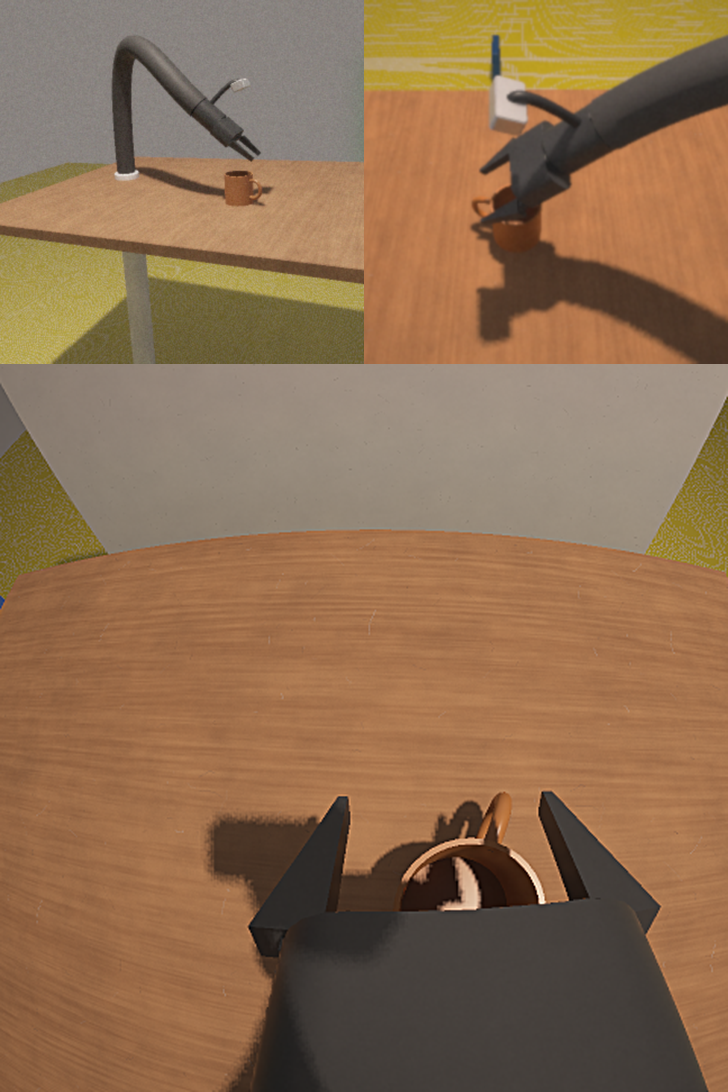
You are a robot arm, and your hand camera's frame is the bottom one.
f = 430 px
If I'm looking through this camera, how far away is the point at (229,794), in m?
Somewhere near 0.319 m.
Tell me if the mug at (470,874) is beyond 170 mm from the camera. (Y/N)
Y
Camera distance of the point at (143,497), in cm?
56.6 cm from the camera.
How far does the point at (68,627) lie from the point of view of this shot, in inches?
16.1 in or so.
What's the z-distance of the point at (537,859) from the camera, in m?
Roughly 0.278 m from the viewpoint.
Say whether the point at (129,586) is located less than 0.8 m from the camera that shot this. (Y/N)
Y
